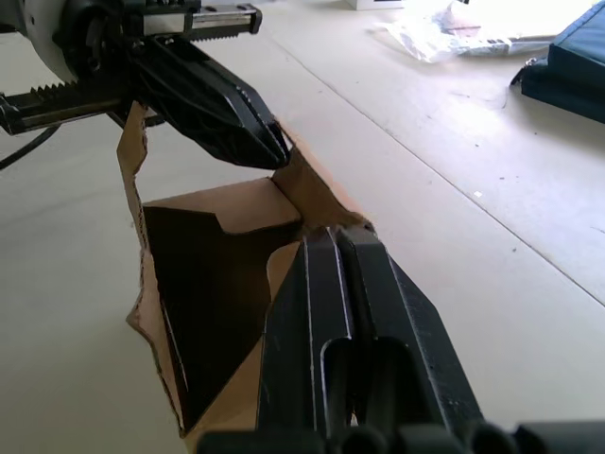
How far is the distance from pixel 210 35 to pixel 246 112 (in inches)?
2.38

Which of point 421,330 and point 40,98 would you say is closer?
point 421,330

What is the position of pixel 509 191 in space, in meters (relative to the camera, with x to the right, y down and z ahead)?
(0.154, -0.027, 0.274)

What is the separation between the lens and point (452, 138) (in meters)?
0.320

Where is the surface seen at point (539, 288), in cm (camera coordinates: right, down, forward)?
(14.0, 3.7, 21.7)

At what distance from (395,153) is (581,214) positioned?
0.140 meters

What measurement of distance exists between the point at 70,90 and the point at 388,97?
29.9 centimetres

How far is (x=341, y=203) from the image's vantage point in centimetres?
12.9

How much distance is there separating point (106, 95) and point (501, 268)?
0.760 feet

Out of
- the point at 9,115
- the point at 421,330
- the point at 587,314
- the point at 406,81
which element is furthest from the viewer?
the point at 406,81

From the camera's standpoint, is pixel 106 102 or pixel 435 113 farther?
pixel 435 113

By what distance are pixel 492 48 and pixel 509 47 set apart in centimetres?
2.1

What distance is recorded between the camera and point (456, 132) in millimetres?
327

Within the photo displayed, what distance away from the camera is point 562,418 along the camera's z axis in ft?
0.554

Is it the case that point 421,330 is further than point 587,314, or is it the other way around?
point 587,314

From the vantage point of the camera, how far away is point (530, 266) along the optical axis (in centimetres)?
22.8

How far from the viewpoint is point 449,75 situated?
403mm

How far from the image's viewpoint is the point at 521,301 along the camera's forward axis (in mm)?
211

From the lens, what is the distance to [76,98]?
14.2 centimetres

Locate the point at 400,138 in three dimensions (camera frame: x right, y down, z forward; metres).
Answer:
(0.084, -0.077, 0.321)

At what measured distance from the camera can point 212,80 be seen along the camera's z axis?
14.0cm

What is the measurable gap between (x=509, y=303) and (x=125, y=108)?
8.79 inches

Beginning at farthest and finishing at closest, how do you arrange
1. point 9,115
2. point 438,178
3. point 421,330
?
point 438,178 → point 9,115 → point 421,330
